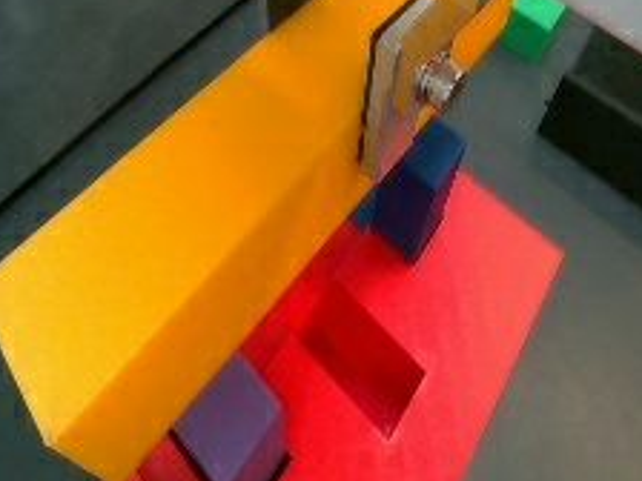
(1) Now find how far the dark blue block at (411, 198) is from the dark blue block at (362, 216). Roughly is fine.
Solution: About 2in apart.
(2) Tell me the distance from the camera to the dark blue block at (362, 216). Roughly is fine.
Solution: Approximately 11in.
